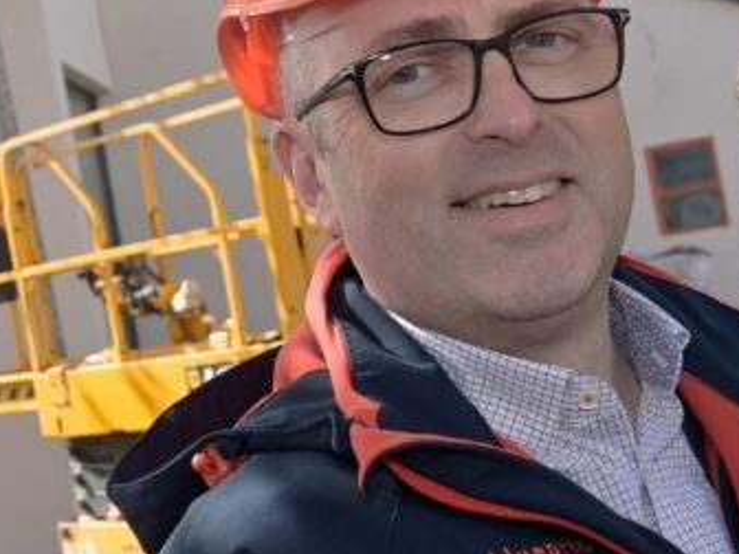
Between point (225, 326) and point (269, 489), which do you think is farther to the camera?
point (225, 326)

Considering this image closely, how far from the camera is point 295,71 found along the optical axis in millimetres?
1783

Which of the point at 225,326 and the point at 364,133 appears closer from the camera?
the point at 364,133

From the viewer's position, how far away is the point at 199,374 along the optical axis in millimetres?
7396

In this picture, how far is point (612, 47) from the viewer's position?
180 cm

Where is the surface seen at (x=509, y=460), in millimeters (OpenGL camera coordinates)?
(126, -166, -1561)

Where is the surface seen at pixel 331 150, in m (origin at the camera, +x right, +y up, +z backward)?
(-0.04, 0.13, -1.73)

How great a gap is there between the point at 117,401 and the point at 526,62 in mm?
6258

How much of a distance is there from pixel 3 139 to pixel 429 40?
7.83 meters

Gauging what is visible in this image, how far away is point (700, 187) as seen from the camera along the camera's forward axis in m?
13.4

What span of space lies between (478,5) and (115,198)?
33.3ft

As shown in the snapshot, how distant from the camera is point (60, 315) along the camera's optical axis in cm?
992

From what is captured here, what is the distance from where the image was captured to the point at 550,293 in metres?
1.71

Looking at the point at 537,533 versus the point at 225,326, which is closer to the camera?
the point at 537,533

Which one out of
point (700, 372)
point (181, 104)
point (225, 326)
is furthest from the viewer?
point (181, 104)

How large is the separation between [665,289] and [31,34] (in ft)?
28.3

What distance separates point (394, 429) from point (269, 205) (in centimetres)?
578

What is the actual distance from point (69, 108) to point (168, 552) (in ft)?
31.2

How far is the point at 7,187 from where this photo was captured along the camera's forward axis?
26.6 ft

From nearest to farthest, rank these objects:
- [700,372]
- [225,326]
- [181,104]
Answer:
1. [700,372]
2. [225,326]
3. [181,104]

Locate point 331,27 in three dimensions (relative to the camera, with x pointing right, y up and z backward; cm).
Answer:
(-4, 26, -174)

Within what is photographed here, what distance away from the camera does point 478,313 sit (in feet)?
5.61

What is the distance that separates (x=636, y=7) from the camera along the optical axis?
13.3 m
